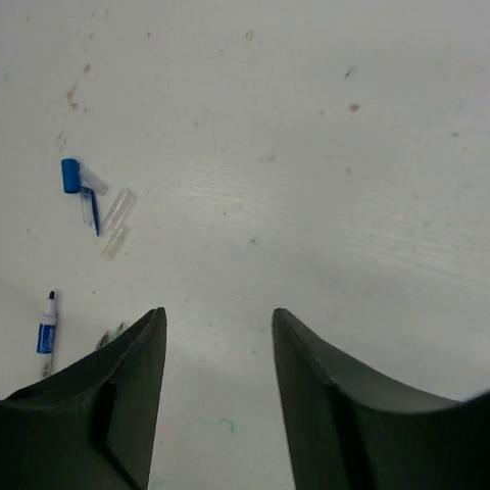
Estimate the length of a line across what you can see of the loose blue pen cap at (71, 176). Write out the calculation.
Actual size ≈ 3.4 cm
Edges: (70, 158), (73, 193)
Apparent size = √((73 − 70)² + (193 − 158)²) = 35 px
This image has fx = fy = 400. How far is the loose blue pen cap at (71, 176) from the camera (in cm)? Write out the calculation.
Depth = focal length × actual size ÷ apparent size = 400 × 3.4 ÷ 35 = 38.9 cm
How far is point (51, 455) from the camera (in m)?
0.054
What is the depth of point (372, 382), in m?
0.082
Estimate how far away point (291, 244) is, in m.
0.309
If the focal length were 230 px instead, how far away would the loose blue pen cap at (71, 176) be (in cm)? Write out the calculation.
Depth = focal length × actual size ÷ apparent size = 230 × 3.4 ÷ 35 = 22.3 cm
